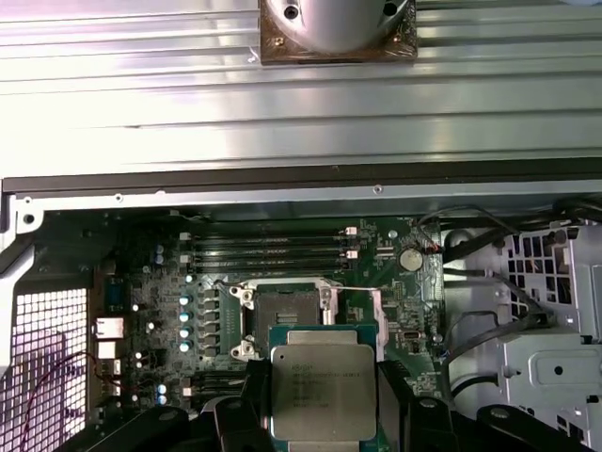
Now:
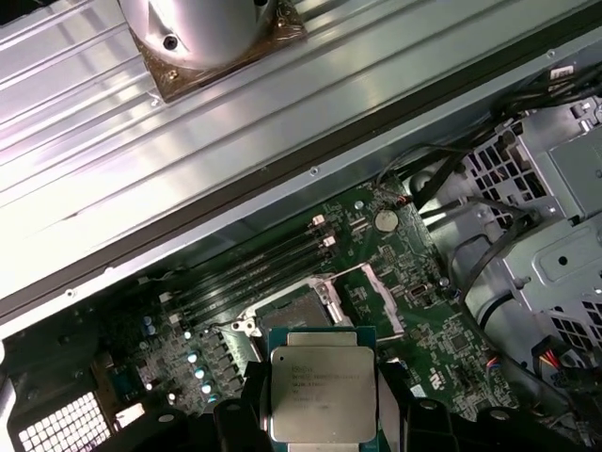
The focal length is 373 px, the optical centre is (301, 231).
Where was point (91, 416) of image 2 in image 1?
[77, 310]
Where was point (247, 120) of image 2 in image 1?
[326, 112]
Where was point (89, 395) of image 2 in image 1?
[83, 291]
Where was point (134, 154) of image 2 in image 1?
[210, 97]
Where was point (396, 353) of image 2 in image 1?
hidden
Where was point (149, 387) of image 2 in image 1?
[135, 308]
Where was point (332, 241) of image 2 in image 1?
[354, 256]
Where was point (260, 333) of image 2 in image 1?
[252, 307]
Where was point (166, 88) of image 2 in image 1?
[268, 51]
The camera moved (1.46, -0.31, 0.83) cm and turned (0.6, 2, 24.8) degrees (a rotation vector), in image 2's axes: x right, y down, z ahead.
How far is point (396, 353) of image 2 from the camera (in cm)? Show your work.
Match in image 1: hidden, so can't triangulate
Depth ≈ 32.3 cm
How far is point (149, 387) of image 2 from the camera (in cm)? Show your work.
Match in image 1: (135, 308)
Lens distortion: small
With the camera's turn undone = (135, 308) rotated by (-0.6, -2, -24.8) degrees = (169, 380)
Parallax in x = 169 − 149 = 20 px
Pixels from centre = 169 − 301 = -132 px
Depth = (focal length × move right − pixels from centre × move ahead) / parallax = (373 × 1.46 − (-132) × 0.83) / 20 = (544.58 − (-109.56)) / 20 = 654.14 / 20 = 32.7 cm
